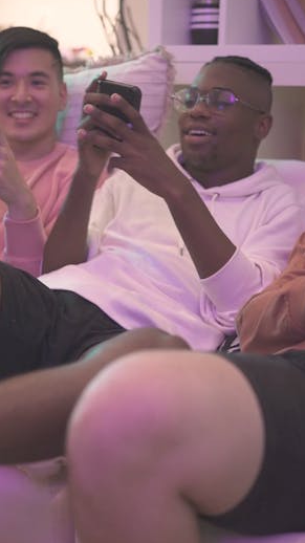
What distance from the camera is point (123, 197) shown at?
2053 millimetres

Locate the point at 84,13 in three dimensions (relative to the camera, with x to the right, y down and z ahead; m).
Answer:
(-0.37, -1.38, 4.99)

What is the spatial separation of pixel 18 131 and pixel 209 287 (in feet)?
2.41

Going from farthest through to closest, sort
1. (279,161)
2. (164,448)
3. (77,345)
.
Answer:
(279,161) → (77,345) → (164,448)

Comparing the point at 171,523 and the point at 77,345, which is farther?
the point at 77,345

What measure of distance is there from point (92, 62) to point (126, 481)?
1.66 m

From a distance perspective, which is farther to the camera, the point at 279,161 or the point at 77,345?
the point at 279,161

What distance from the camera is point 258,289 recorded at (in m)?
1.71

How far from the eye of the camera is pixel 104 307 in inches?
66.3

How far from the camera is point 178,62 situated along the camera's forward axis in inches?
116

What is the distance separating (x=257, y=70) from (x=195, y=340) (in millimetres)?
681

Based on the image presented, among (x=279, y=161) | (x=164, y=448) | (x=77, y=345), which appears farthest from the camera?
(x=279, y=161)

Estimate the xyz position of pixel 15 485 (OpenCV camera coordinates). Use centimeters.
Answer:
(-22, 35, 146)

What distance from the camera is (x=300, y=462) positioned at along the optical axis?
1.10m

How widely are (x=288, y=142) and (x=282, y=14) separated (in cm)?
42

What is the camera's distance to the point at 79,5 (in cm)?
500

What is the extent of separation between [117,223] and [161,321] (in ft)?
1.19

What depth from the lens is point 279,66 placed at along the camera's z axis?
2759 millimetres

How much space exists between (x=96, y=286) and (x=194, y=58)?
1394 millimetres

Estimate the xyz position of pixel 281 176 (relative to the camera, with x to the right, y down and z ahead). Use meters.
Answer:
(0.30, -0.22, 2.16)

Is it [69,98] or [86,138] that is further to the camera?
[69,98]

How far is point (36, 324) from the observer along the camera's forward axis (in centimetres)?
155

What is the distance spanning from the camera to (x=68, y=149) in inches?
88.0
